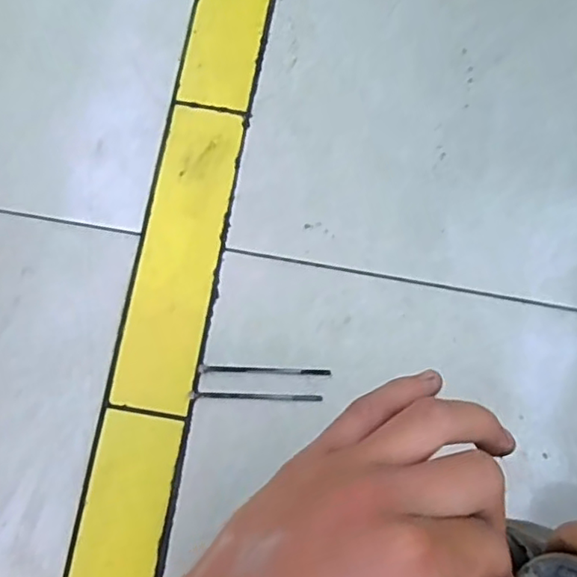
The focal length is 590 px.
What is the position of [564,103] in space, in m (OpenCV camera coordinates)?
(0.277, -0.186, 0.592)

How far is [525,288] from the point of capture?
0.567 metres

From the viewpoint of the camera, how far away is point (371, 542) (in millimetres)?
176

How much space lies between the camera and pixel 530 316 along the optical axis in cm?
56.4

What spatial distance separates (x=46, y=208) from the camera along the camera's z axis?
569mm

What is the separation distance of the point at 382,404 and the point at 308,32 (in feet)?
1.561

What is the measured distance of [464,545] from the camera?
0.186 m

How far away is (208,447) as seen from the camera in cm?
52.8

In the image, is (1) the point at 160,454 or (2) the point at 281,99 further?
(2) the point at 281,99

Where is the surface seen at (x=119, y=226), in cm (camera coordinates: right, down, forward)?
(-16.2, -5.9, 56.6)

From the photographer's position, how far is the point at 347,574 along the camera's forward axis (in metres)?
0.173

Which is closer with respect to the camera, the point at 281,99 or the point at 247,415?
the point at 247,415

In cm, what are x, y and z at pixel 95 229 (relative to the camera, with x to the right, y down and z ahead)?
(-18.5, -5.7, 56.4)

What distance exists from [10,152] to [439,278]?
440mm

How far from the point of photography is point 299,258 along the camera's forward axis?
1.866 feet

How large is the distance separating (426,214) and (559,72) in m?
0.203

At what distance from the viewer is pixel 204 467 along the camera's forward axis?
52.3cm

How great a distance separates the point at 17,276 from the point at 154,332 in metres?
0.142

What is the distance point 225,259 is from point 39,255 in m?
0.177

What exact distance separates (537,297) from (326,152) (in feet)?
0.815
